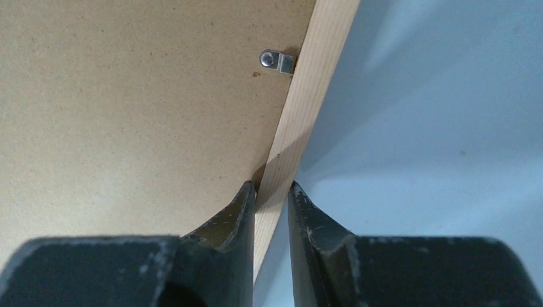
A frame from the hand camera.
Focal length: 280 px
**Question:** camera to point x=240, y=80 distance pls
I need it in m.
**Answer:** Point x=240, y=80 lies at roughly 0.130 m from the camera.

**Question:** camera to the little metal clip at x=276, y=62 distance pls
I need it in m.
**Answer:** The little metal clip at x=276, y=62 lies at roughly 0.123 m from the camera.

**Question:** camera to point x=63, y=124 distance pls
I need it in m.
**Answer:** Point x=63, y=124 lies at roughly 0.152 m from the camera.

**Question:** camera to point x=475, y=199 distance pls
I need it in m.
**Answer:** Point x=475, y=199 lies at roughly 0.146 m from the camera.

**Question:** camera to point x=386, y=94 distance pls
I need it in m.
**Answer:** Point x=386, y=94 lies at roughly 0.127 m from the camera.

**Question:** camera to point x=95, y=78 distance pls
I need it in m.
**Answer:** Point x=95, y=78 lies at roughly 0.138 m from the camera.

